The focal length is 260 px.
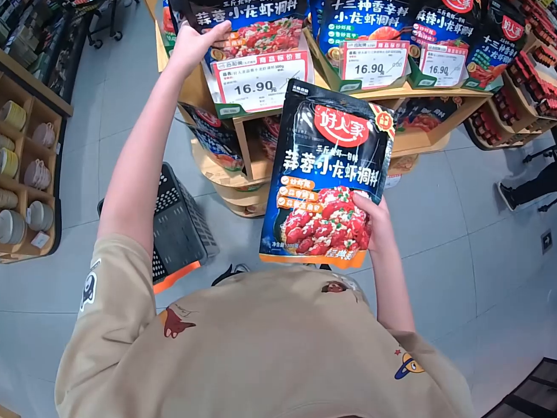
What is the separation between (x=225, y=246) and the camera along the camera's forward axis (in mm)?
1450

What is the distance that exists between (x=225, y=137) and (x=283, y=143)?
365mm

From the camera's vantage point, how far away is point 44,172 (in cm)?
134.7

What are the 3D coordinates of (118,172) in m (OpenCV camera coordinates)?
(-0.194, -0.046, 0.274)

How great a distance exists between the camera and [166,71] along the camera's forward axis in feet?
0.975

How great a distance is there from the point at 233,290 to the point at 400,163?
102.5cm

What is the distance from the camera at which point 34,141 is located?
1.335 meters

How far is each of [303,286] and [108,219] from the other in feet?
1.012

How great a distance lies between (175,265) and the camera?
4.555 ft

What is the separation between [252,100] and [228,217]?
1.142 metres

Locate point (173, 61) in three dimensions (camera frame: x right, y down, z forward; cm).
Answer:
(-13.8, -20.7, 29.8)

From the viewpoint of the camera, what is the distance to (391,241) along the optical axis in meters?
0.373

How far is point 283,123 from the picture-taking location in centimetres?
34.3

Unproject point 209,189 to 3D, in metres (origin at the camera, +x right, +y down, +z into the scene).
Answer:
(-0.426, -0.124, 1.577)

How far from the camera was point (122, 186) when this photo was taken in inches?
10.73

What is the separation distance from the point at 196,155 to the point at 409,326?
30.69 inches

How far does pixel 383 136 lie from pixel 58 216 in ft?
6.858

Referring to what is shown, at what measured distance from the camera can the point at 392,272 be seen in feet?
1.247
